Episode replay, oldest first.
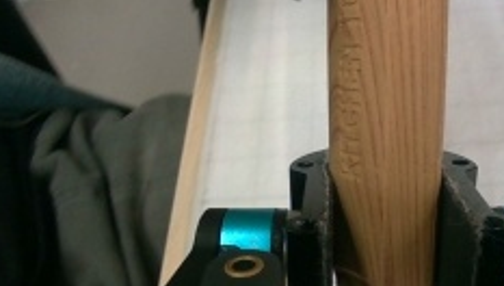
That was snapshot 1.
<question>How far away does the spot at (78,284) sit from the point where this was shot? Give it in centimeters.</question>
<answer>29.1 centimetres, roughly.</answer>
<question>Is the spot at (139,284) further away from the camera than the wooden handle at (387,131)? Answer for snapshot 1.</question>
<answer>Yes</answer>
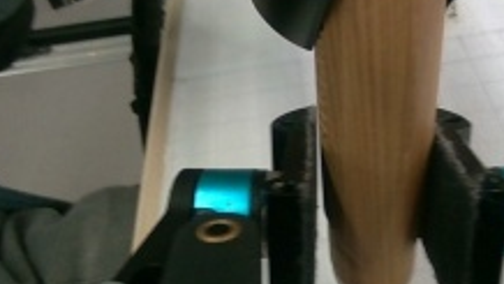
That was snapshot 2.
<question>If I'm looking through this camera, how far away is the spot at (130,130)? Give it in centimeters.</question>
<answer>126.3 centimetres.</answer>
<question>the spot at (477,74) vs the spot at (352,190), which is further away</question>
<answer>The spot at (477,74) sits farther back.</answer>
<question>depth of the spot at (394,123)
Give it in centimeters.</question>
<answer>7.7 centimetres from the camera.</answer>
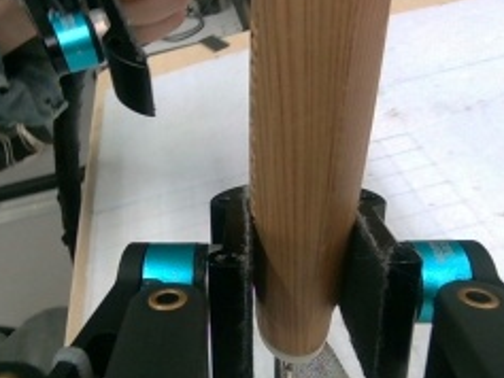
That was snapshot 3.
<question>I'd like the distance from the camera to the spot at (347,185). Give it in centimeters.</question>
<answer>It's roughly 8.2 centimetres from the lens.</answer>
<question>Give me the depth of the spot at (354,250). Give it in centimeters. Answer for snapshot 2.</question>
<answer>9.3 centimetres from the camera.</answer>
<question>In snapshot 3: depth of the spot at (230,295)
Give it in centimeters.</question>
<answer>About 7.7 centimetres.</answer>
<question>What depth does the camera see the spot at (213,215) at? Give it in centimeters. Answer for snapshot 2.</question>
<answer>Around 7.3 centimetres.</answer>
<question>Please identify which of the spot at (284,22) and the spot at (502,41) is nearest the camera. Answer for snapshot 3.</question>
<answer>The spot at (284,22) is closest.</answer>
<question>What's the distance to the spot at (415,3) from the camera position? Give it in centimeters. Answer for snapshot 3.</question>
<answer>I'd estimate 54.9 centimetres.</answer>
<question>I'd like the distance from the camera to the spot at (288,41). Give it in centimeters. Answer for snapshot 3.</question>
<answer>7.0 centimetres from the camera.</answer>
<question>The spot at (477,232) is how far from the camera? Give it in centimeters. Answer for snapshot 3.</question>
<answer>Approximately 26.5 centimetres.</answer>
